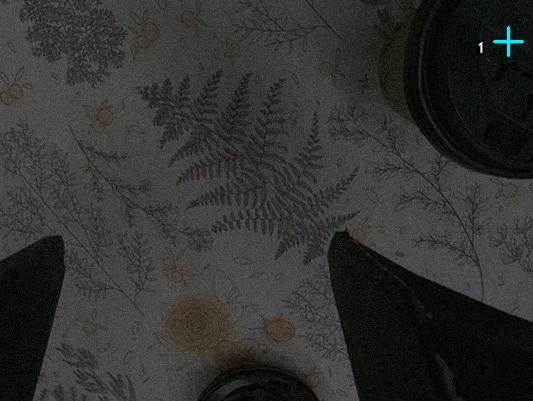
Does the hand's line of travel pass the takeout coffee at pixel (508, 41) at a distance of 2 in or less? No
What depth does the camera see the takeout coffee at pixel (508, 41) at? 6.4 in
